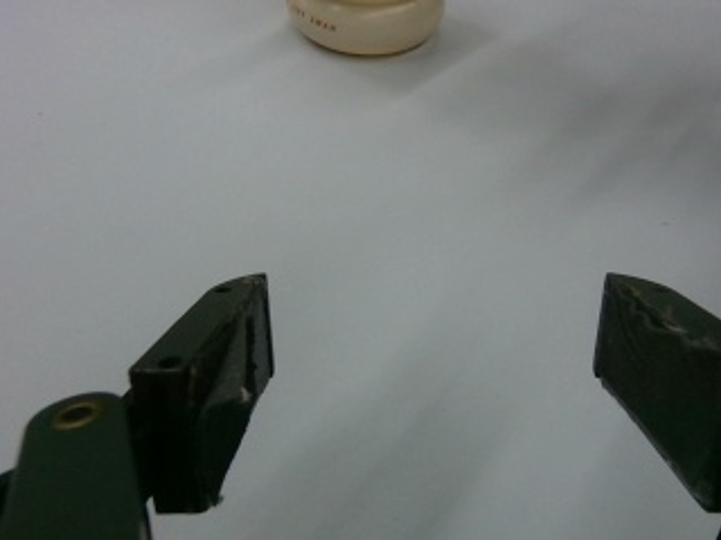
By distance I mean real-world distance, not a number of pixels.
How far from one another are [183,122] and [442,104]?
0.467 ft

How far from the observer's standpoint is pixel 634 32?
13.44 inches

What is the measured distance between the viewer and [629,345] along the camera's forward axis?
7.4cm

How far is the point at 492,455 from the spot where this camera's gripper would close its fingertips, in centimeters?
7.7

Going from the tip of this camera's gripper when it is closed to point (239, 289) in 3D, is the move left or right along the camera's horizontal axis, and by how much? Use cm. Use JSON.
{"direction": "left", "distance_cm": 4.0}

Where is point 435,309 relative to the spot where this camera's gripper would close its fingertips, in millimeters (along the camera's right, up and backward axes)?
(13, -8, -83)

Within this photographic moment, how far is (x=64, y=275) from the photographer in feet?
0.66

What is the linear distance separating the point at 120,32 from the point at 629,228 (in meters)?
0.32

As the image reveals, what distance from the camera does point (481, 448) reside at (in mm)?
161

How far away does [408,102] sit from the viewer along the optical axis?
28.1 cm

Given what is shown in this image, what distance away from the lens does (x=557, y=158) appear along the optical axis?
0.25m

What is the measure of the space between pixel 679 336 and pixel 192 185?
8.46 inches

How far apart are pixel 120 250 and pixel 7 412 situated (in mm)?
71

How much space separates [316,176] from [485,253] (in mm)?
90

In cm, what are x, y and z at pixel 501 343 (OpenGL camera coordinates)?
(5.5, -2.8, -18.6)

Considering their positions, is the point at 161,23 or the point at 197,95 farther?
the point at 161,23

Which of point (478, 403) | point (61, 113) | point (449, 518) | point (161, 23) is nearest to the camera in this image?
point (449, 518)

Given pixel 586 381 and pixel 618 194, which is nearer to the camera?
pixel 586 381

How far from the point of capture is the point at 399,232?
0.719 ft

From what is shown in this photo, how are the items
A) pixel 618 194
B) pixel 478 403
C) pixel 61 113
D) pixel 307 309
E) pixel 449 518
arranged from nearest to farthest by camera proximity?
pixel 449 518 < pixel 478 403 < pixel 307 309 < pixel 618 194 < pixel 61 113

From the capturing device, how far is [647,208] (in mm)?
233

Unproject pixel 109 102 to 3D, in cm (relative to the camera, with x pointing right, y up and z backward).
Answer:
(-13.4, 9.0, -27.2)

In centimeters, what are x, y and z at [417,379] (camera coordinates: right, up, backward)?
(2.1, -4.0, -17.6)

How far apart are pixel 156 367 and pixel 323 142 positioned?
0.20 metres

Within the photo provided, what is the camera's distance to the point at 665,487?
0.504 feet

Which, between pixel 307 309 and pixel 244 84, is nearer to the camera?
pixel 307 309

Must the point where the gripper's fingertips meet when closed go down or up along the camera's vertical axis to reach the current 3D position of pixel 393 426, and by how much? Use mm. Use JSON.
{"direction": "down", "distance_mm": 46}
